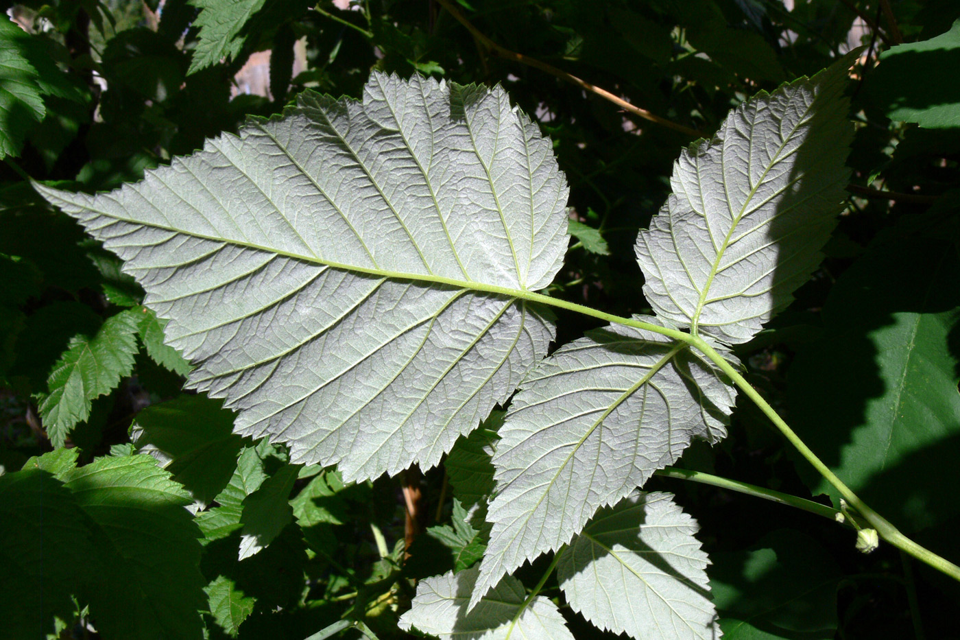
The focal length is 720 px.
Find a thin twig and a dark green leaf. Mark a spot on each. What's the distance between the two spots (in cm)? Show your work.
Thin twig: pixel (891, 195), depth ≈ 16.5 cm
Dark green leaf: pixel (191, 442), depth ≈ 16.5 cm
Offset across the image ≈ 17.0 cm
Depth offset = 16.5 − 16.5 = 0.0 cm
Total distance = √(offset across the image² + depth offset²) = √(17.0² + 0.0²) = 17.0 cm
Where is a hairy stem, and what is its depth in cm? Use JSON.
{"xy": [748, 490], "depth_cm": 12.6}
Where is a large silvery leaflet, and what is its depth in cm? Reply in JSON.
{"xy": [353, 265], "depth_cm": 12.0}
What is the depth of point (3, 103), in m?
0.17
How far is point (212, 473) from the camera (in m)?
0.16
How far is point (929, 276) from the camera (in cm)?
16.2
